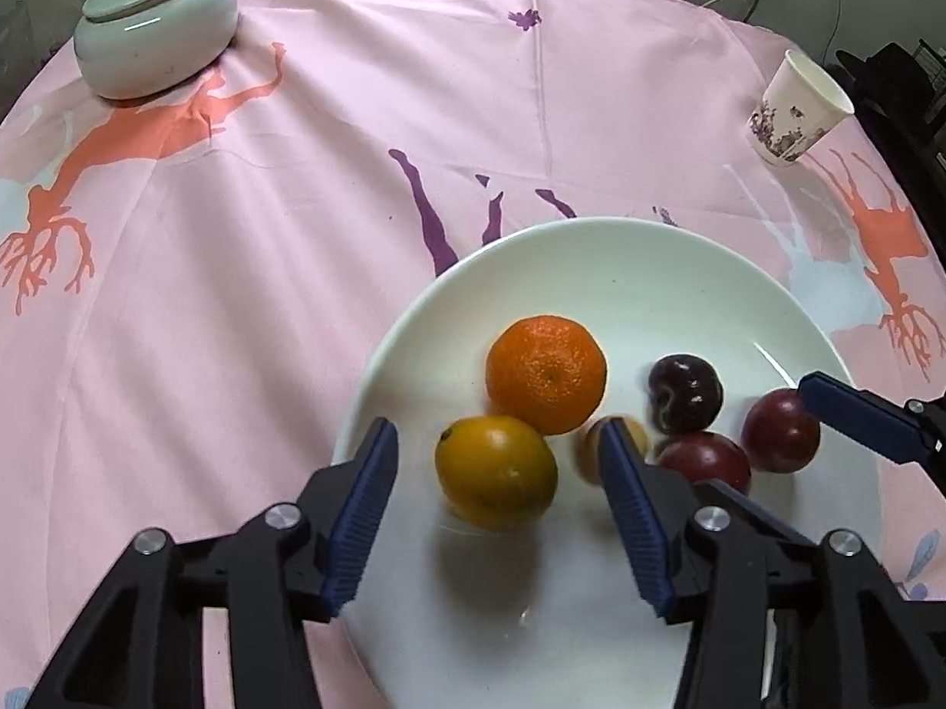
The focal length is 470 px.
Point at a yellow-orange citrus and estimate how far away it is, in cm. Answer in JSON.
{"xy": [496, 471], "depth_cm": 13.6}
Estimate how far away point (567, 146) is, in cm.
28.5
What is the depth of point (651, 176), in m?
0.287
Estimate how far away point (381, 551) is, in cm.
14.1
